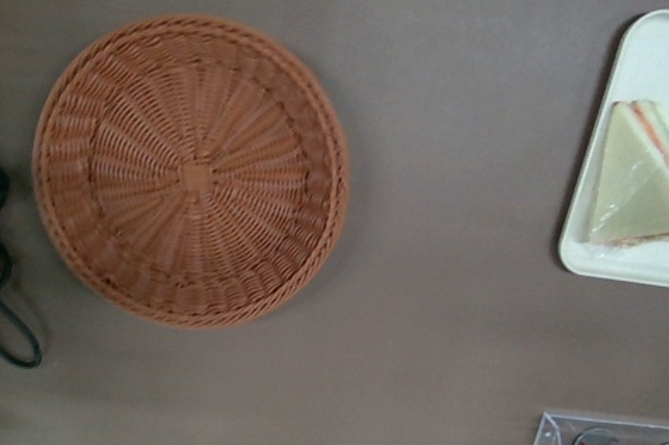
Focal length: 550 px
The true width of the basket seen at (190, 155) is 11.4 in.
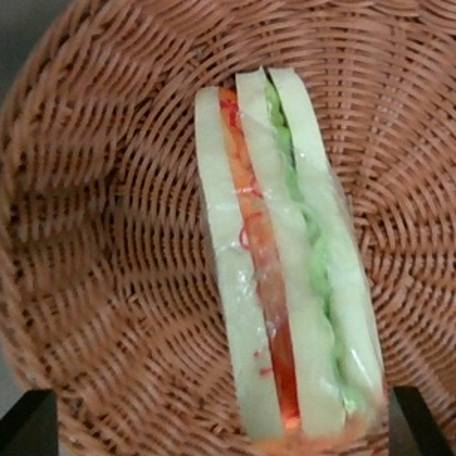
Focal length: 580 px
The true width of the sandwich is 2.0 in.
